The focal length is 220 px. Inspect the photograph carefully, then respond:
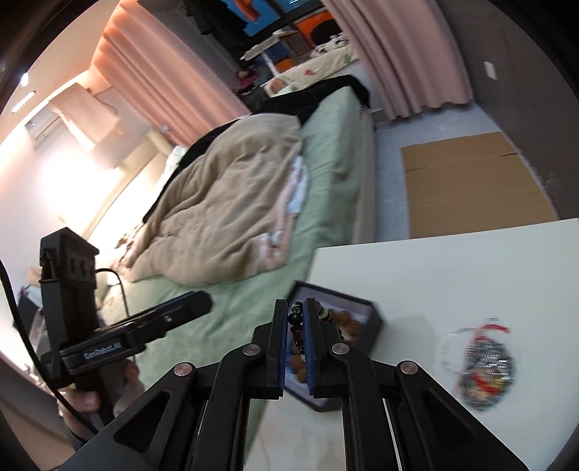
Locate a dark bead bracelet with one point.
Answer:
(295, 319)

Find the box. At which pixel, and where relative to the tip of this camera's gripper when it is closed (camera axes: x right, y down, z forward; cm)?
(376, 322), offset (8.5, 3.8, 7.8)

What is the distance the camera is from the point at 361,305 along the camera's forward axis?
210mm

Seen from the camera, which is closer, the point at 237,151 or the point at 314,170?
the point at 314,170

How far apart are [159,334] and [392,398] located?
14.1 cm

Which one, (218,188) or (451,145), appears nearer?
(218,188)

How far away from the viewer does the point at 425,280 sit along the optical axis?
9.03 inches

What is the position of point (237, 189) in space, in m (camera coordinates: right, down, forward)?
(-0.139, -0.151, 0.536)

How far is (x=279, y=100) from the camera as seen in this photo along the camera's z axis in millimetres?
998

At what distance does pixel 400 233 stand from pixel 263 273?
0.635m

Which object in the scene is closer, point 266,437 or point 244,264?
point 266,437

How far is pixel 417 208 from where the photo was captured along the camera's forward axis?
824mm

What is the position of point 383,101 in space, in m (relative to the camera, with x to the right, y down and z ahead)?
(0.601, -0.979, 1.152)

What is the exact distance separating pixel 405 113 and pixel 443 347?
153.6 cm

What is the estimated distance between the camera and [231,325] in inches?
14.59

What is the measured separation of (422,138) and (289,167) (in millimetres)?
1029

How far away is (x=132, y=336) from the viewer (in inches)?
3.92

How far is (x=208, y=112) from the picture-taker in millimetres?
1630

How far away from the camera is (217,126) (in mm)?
1741
